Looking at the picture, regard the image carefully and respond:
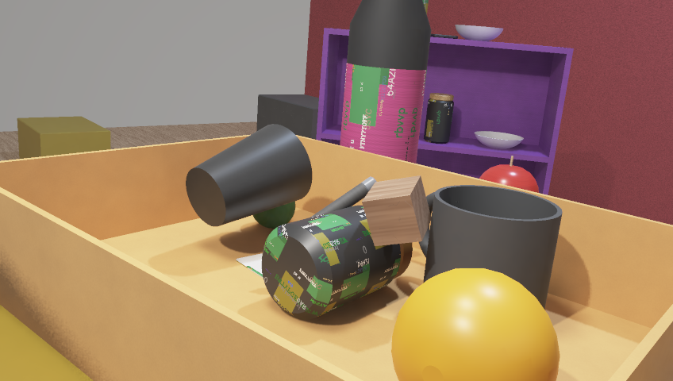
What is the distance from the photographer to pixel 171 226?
1.752ft

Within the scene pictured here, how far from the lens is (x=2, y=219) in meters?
0.357

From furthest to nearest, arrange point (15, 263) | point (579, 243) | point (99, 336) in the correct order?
point (579, 243), point (15, 263), point (99, 336)

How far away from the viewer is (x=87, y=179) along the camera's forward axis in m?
0.469

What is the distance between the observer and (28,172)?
43.4 centimetres

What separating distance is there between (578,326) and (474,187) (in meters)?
0.115

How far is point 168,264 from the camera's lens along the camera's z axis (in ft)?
1.486

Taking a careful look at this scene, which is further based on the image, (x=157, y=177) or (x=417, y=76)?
(x=417, y=76)

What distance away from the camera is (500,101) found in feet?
6.134

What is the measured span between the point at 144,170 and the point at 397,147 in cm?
22.4

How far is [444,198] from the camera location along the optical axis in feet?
1.371

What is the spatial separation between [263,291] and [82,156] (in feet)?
0.574

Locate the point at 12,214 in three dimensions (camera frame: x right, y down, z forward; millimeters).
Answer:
(-184, 14, 347)

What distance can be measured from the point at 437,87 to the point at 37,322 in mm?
1664

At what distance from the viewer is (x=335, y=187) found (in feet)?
1.906

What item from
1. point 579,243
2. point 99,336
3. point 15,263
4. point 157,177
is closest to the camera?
point 99,336

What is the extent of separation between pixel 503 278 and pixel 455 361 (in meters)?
0.047

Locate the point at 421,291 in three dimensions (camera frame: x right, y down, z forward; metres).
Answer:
(0.039, 0.047, 0.282)

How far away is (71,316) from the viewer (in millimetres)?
316

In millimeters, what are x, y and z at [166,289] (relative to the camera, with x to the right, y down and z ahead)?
(-70, 41, 254)

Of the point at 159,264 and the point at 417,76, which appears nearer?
the point at 159,264

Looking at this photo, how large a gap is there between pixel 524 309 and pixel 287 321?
0.166 meters

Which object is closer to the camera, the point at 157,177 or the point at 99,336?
the point at 99,336
